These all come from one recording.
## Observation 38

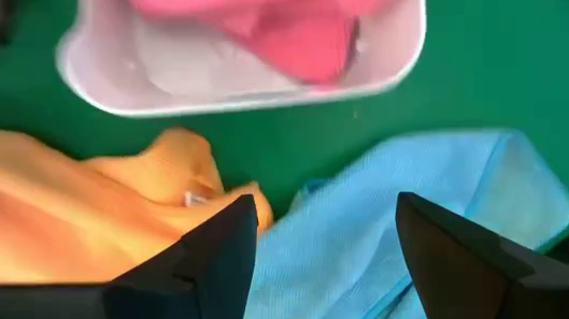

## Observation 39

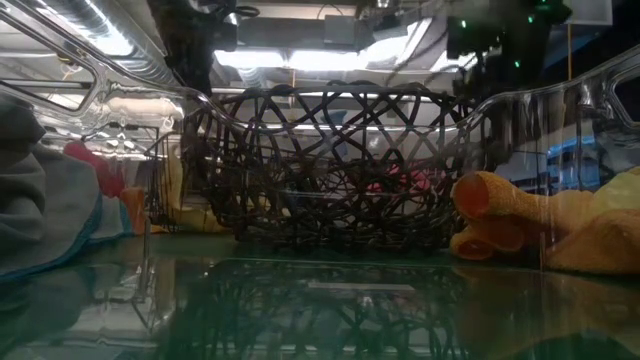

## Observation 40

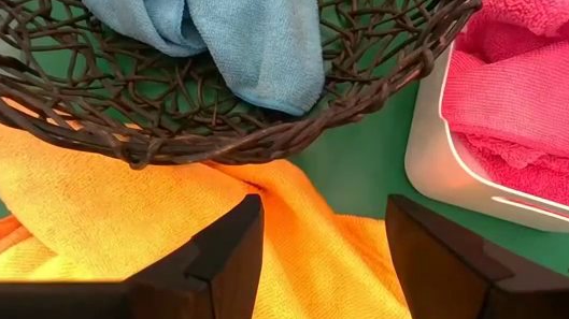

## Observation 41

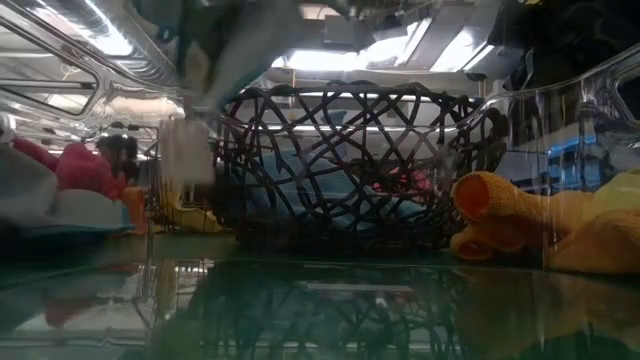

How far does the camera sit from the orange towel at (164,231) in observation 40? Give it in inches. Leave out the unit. 7.6
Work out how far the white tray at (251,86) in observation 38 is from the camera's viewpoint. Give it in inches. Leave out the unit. 8.2
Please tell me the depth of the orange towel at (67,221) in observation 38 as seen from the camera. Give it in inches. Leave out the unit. 7.3
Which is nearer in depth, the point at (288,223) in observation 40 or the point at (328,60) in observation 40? point at (288,223) in observation 40
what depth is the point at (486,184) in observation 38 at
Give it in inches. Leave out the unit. 9.1
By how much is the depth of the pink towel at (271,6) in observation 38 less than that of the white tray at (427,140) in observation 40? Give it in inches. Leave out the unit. 1.2
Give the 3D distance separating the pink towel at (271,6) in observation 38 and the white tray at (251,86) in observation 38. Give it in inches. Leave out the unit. 2.0
